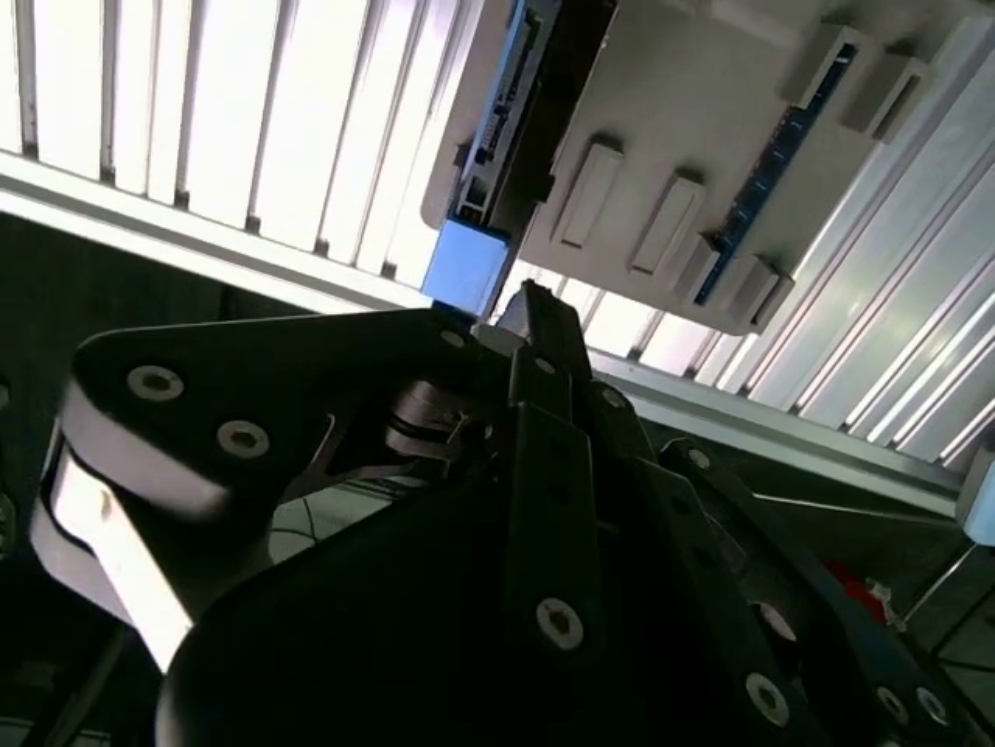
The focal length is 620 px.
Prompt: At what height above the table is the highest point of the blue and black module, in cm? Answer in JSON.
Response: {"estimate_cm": 2.7}

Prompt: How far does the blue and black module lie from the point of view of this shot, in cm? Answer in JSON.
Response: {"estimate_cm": 28.8}

